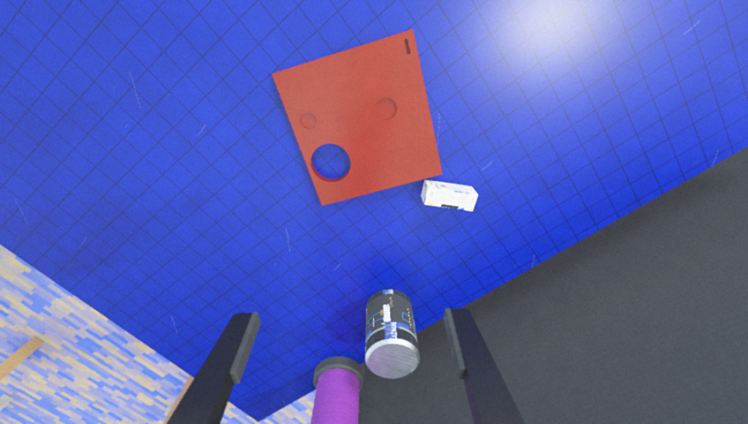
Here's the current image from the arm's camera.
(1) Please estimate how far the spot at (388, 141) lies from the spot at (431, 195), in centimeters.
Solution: Approx. 8.9 cm.
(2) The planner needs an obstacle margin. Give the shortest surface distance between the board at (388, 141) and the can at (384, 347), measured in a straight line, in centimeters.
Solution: Approx. 16.7 cm.
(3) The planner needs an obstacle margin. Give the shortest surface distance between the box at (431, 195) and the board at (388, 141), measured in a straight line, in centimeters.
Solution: Approx. 0.6 cm.
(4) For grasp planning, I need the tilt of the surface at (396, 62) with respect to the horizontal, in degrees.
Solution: Approx. 0 degrees.
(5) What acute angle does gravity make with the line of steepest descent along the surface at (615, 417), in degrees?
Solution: Approx. 0 degrees.
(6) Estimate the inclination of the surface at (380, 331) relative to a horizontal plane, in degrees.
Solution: Approx. 90 degrees.
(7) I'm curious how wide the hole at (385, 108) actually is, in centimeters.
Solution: Approx. 2.6 cm.
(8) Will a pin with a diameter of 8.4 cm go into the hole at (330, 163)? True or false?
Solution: False.
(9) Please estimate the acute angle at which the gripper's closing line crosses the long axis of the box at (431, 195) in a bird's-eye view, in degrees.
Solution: Approx. 10 degrees.
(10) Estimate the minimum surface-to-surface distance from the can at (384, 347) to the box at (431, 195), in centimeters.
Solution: Approx. 16.2 cm.
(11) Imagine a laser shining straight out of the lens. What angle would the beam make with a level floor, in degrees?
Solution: Approx. 65 degrees.
